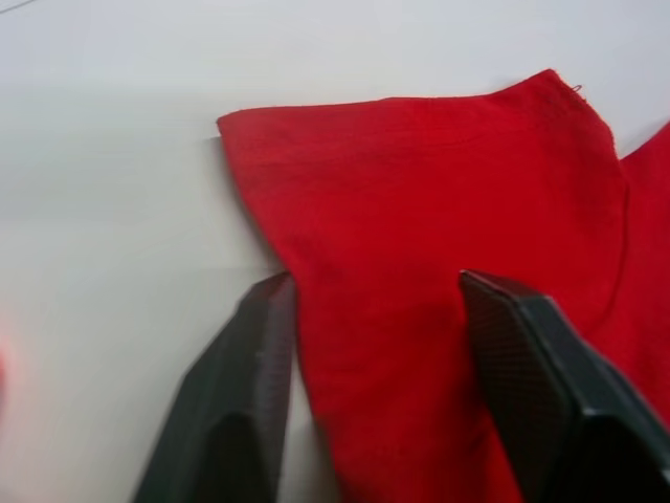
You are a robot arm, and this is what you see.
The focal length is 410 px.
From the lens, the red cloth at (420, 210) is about 11 centimetres away.
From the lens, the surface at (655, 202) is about 13 centimetres away.
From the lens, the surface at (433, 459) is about 8 centimetres away.
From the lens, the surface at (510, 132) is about 13 centimetres away.
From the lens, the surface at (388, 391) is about 9 centimetres away.
